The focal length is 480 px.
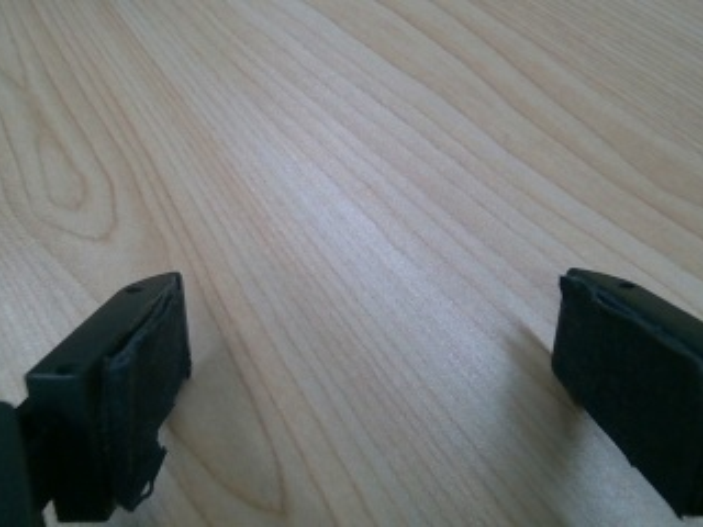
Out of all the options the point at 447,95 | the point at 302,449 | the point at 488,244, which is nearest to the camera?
the point at 302,449

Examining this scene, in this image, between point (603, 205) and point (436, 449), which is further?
point (603, 205)

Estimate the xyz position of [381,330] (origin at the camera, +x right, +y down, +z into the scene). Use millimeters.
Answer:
(6, 15, 107)

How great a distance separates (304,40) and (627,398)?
0.136 m

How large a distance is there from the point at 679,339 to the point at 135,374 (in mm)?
72

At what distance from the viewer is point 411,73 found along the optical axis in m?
0.149

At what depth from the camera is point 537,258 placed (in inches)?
4.63

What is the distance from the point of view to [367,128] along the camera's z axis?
13.6 centimetres

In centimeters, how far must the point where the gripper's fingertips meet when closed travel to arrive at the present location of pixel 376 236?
1.5

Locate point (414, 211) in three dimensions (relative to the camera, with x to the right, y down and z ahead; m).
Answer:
(0.016, -0.013, 0.123)

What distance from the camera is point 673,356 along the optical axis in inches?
2.49

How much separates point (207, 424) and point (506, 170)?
3.87 inches

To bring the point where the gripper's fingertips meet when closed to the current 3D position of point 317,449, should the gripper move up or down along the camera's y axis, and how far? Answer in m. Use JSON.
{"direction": "down", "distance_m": 0.030}

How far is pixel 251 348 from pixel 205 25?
11.6cm

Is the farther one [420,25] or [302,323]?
[420,25]

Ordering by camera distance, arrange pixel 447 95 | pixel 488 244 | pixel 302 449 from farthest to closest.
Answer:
pixel 447 95
pixel 488 244
pixel 302 449

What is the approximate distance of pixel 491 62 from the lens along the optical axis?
0.153 m

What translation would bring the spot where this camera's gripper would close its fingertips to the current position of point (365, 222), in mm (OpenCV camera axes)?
(0, -17, 8)

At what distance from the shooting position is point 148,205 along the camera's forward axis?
0.394ft

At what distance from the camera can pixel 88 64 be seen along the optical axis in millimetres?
146

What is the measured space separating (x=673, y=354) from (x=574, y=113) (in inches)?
3.95

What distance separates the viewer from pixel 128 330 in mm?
66

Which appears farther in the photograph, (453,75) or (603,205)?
(453,75)

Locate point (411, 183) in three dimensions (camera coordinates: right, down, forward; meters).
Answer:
(0.016, -0.021, 0.127)

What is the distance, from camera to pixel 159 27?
0.156 metres

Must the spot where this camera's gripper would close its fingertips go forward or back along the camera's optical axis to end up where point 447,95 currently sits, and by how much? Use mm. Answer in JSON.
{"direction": "forward", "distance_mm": 32}

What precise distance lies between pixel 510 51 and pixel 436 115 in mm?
40
